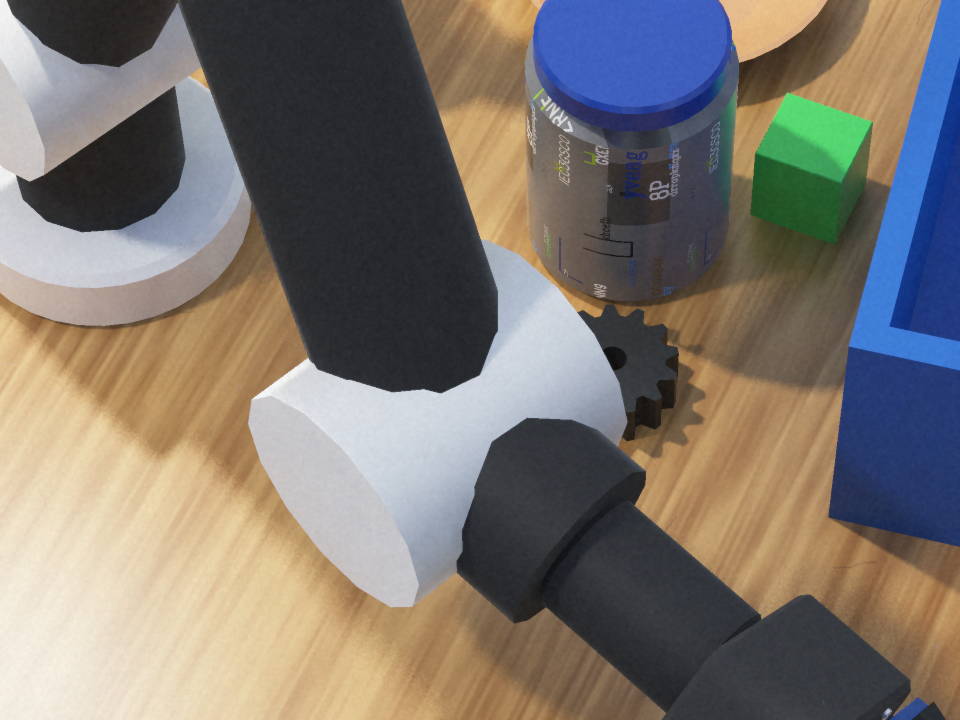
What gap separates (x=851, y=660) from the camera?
1194mm

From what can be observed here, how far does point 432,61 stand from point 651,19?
0.180m

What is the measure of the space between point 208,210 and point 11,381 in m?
0.108

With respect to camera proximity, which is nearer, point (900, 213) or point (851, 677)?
point (851, 677)

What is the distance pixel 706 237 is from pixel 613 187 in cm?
6.6

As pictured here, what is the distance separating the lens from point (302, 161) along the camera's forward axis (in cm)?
114.4

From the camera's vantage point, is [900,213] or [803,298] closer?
[900,213]

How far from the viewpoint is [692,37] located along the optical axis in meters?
1.341

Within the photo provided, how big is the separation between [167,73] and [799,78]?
30.6 cm

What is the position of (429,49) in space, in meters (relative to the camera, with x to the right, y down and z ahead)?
(-0.022, -0.138, 1.506)

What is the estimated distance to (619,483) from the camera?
3.923 feet

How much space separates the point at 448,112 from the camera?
1486 millimetres

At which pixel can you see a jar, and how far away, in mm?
(630, 142), 1334 mm

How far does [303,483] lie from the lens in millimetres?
1227

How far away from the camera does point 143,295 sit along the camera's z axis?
4.618ft

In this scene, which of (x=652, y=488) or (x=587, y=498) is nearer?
(x=587, y=498)

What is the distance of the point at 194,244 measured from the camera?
4.612 feet

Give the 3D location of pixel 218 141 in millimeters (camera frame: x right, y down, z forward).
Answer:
(-110, -92, 1434)
